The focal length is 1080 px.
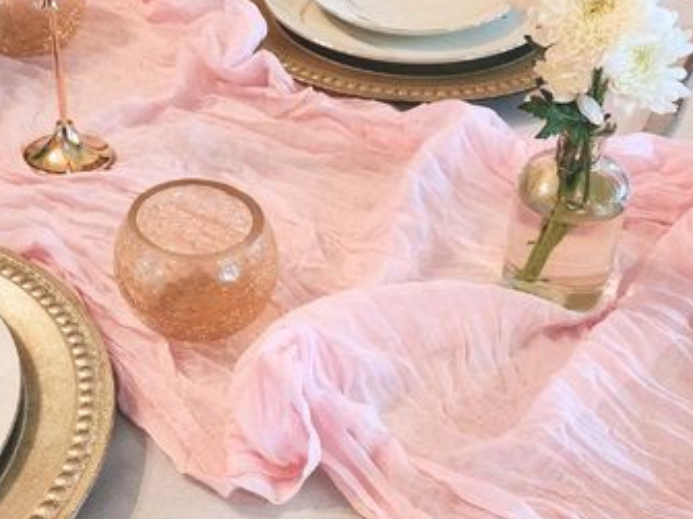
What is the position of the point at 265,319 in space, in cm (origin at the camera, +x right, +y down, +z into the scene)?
(-5, 4, 70)

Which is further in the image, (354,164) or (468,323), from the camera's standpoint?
(354,164)

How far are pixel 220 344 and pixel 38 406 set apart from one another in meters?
0.12

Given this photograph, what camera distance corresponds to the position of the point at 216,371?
66 cm

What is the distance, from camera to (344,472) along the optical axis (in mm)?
592

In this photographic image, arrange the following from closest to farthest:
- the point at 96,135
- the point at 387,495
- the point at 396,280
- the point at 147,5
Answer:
the point at 387,495
the point at 396,280
the point at 96,135
the point at 147,5

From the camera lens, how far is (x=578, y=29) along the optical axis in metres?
0.57

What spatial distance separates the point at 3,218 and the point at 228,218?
0.61ft

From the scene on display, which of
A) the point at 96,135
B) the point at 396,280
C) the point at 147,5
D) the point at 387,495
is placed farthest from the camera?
the point at 147,5

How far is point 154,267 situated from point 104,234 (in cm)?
13

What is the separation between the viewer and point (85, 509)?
58cm

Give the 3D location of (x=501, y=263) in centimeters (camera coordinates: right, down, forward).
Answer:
(11, 0, 75)

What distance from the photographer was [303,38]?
3.10ft

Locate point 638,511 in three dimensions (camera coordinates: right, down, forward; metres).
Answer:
(0.16, 0.13, 0.57)

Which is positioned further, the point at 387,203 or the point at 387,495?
the point at 387,203

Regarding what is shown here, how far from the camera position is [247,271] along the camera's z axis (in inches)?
25.2

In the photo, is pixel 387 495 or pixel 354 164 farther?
pixel 354 164

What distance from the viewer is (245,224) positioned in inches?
26.6

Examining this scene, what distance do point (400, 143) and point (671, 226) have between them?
0.69ft

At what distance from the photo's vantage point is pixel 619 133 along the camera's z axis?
2.84 ft

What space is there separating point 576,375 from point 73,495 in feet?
0.96

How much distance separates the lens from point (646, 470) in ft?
1.95

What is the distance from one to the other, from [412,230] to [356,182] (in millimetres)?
87
